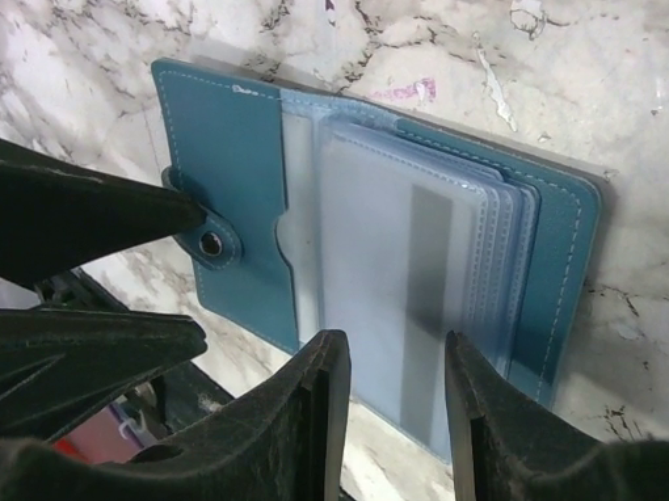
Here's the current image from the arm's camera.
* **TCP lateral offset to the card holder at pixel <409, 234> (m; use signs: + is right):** 0.004
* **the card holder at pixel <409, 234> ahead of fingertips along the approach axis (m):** 0.021
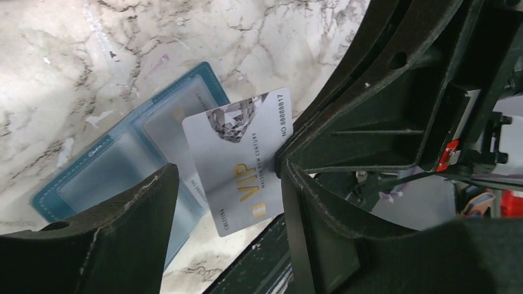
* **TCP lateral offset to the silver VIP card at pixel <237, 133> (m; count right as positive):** 0.003
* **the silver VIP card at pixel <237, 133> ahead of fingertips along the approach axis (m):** 0.013
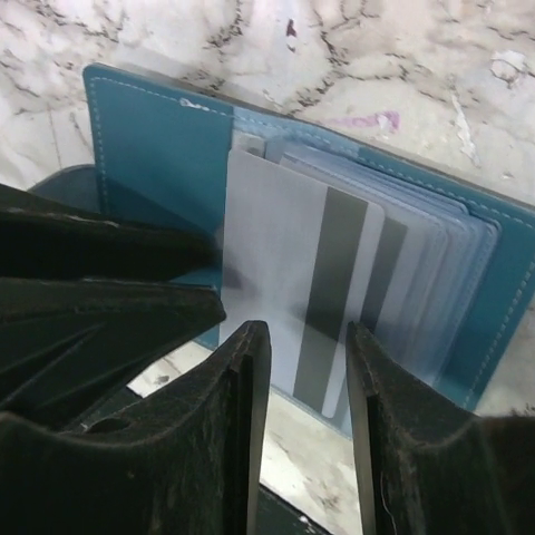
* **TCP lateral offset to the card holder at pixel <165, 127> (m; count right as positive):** -0.050
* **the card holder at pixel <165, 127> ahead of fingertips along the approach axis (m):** 0.065
